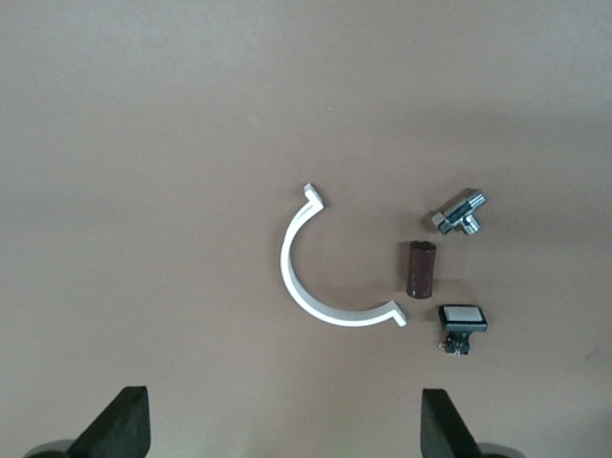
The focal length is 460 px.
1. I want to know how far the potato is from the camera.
potato not visible
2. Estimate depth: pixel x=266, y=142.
49.9cm
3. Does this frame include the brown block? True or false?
true
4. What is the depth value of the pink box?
can't see any pink box
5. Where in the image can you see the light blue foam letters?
not in frame
